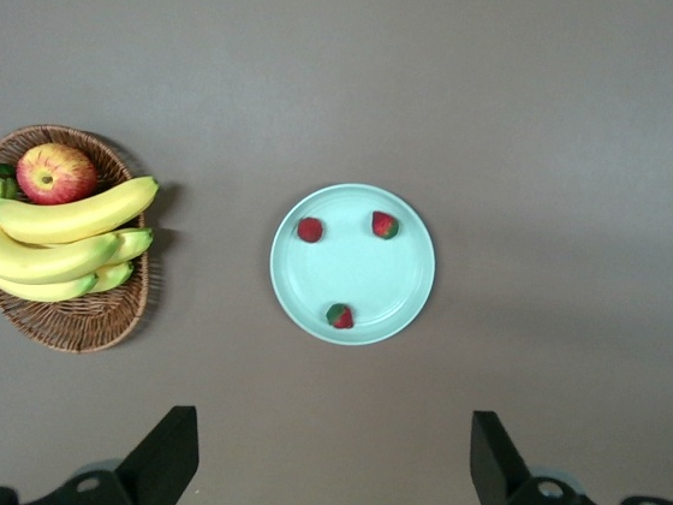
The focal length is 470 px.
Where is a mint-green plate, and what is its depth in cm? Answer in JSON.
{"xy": [380, 277], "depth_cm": 58.5}
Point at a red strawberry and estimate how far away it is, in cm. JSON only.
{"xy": [340, 315], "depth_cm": 57.7}
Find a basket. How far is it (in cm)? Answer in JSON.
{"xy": [89, 322], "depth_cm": 60.1}
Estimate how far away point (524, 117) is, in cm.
54.7
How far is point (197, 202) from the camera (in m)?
0.578
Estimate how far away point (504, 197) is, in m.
0.566
